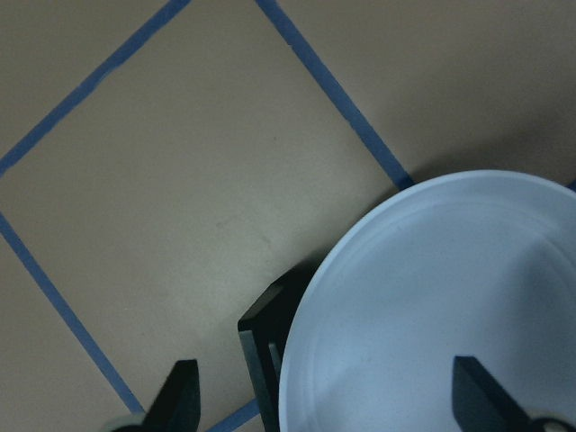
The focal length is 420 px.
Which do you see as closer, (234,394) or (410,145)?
(410,145)

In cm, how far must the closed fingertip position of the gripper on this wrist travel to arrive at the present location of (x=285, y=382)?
4.1

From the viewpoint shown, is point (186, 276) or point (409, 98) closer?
point (409, 98)

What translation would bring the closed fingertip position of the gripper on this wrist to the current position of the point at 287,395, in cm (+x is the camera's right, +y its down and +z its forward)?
(-1.4, 2.8, 4.0)

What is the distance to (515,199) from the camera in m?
0.20

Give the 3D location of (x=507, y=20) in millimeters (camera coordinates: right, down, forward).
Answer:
(119, -108, 229)

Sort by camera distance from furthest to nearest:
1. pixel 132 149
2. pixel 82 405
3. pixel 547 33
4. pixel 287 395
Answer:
pixel 82 405
pixel 132 149
pixel 547 33
pixel 287 395

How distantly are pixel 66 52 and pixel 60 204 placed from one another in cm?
10.1

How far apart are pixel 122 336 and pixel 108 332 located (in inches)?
0.43

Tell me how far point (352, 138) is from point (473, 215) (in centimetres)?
8.1

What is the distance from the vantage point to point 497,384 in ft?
0.41

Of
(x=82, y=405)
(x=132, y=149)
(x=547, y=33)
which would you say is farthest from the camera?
(x=82, y=405)

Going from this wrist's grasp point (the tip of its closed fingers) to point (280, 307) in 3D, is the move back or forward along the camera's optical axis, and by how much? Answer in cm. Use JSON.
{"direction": "forward", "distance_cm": 5.1}

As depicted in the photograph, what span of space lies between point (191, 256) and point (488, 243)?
17.8cm

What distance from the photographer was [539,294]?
0.727 ft

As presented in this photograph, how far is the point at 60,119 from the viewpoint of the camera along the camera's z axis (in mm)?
277

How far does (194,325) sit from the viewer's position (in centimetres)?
27.6

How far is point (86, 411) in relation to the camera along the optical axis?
0.968ft

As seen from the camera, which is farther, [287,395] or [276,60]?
[276,60]

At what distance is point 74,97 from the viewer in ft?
0.90

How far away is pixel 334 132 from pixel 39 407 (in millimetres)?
287

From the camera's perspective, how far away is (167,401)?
0.12 meters

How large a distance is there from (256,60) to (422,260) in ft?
0.50

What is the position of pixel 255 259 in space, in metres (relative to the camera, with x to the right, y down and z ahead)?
(-0.023, 0.028, 0.265)

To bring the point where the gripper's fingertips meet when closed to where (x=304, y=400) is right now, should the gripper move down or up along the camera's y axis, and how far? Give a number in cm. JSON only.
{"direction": "down", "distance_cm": 3.8}

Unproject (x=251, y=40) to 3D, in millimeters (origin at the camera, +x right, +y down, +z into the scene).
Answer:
(-24, -106, 252)

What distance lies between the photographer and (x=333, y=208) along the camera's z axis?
25.3 centimetres
